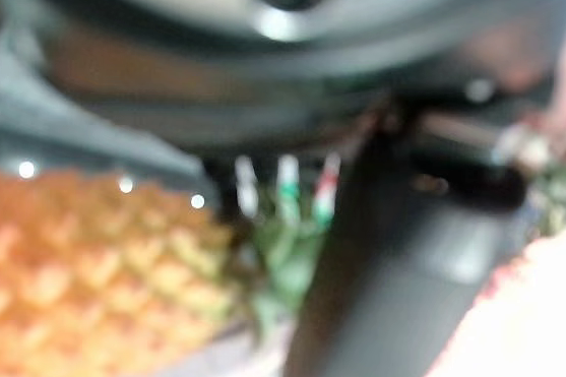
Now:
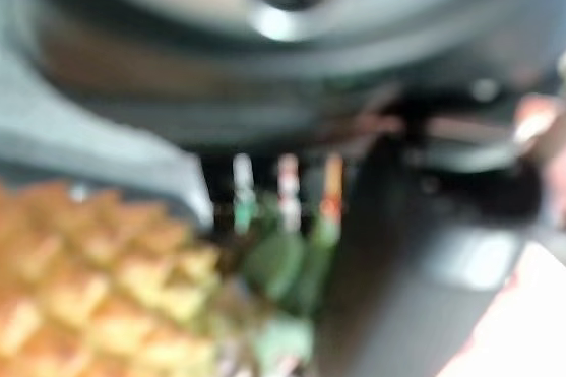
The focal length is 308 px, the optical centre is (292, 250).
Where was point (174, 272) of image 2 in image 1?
moved
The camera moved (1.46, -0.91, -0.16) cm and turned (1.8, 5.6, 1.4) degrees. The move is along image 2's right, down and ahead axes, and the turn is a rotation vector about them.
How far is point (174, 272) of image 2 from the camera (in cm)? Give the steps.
Same point in image 1: it moved, so can't triangulate
Depth ≈ 10.3 cm
